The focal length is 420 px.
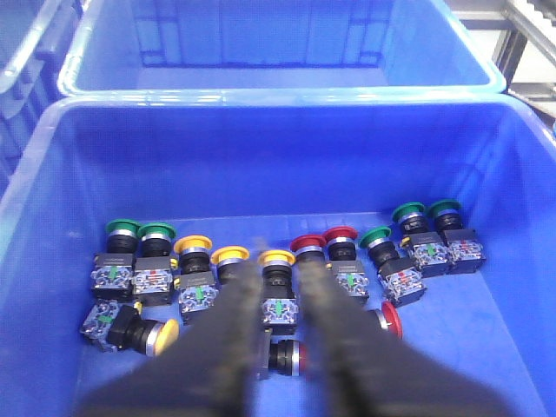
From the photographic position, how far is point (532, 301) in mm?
380

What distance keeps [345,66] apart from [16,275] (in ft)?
1.905

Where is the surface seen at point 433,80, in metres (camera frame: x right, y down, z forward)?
(0.193, -0.136, 0.537)

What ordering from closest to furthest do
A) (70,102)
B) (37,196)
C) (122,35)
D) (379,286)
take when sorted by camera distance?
1. (37,196)
2. (70,102)
3. (379,286)
4. (122,35)

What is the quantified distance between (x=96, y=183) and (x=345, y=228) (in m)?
0.249

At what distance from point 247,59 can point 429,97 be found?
375 millimetres

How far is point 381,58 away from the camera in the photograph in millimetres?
693

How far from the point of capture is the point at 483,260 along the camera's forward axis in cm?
43.7

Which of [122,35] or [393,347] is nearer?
[393,347]

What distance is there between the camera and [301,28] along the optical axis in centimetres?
66.6

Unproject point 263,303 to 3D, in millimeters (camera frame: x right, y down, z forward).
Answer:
(-14, 104, 389)

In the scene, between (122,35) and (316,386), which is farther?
(122,35)

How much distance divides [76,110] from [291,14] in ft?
1.311

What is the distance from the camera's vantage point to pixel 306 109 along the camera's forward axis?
38.2cm

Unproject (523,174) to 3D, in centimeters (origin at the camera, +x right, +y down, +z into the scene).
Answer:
(21.9, -1.3, 38.5)

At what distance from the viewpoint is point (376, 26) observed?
66.7 cm

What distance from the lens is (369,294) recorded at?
425mm

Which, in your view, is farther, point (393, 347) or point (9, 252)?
point (9, 252)

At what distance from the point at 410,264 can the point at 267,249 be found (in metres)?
0.148

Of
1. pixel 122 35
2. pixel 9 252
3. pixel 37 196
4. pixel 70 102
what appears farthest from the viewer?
pixel 122 35

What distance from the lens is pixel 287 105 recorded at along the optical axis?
37.8cm

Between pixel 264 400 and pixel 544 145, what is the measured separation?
0.317m

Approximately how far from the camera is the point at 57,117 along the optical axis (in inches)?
13.66
